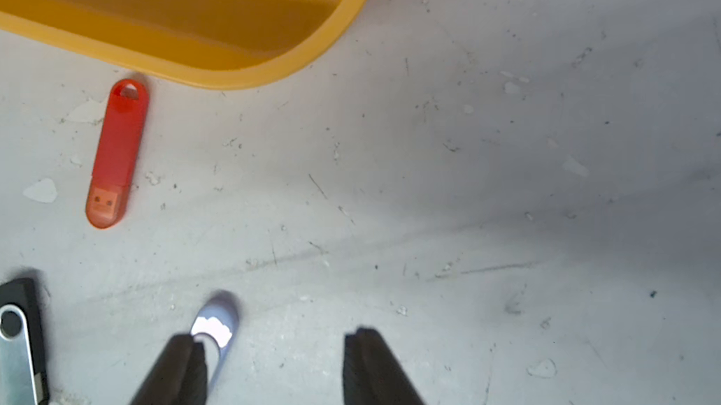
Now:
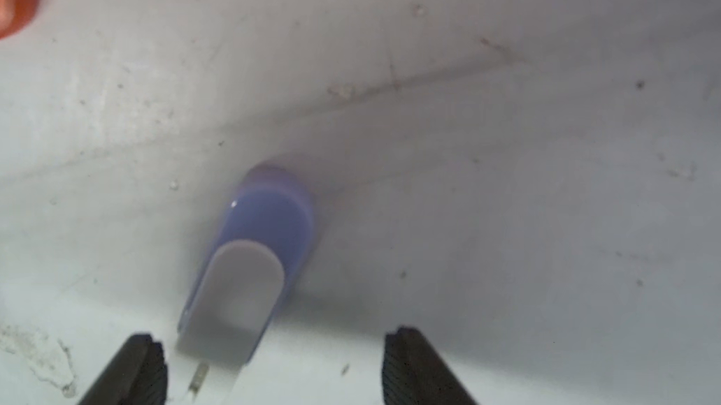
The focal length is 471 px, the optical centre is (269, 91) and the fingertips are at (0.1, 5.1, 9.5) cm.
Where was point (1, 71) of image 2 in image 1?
[101, 243]
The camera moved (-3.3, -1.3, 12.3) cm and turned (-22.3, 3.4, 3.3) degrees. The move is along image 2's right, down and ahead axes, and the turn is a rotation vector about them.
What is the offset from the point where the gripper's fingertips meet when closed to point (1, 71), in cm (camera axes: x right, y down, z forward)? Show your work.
Same point in image 1: (101, 243)
Lens distortion: small
Corrected for the turn = (101, 243) rotated by (22.3, -3.4, -3.3) degrees = (82, 66)
Shift in x = 82 - 1 = 81 px
Pixels from centre = 82 - 269 = -187 px
Depth = (focal length * move right - pixels from centre * move ahead) / shift = (471 * (-3.3) - (-187) * 12.3) / 81 = (-1554.3 - (-2300.1)) / 81 = 745.8 / 81 = 9.2 cm
Right of the camera = (x - centre x) * depth / focal length = (1 - 269) * 9.2 / 471 = -5.2 cm
Down from the camera = (y - centre y) * depth / focal length = (71 - 91) * 9.2 / 471 = -0.4 cm
From the fingertips = (right, down, depth) - fingertips = (-5.2, -0.4, 9.2) - (0.1, 5.1, 9.5) = (-5.3, -5.5, -0.3) cm
Is that point where the fingertips would close? no
